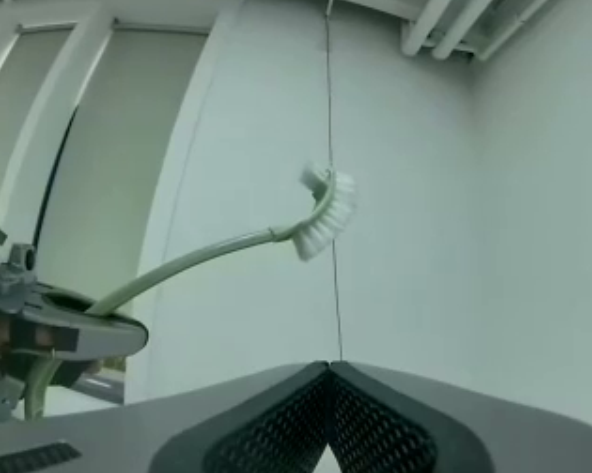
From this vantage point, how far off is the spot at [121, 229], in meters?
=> about 1.256 m
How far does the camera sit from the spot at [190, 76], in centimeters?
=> about 139.6 cm
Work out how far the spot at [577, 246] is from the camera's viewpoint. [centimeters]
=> about 73.6 cm
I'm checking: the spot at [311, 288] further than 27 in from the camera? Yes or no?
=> yes
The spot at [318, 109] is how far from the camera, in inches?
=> about 50.3 in
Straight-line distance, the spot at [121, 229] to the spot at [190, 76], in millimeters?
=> about 878 mm
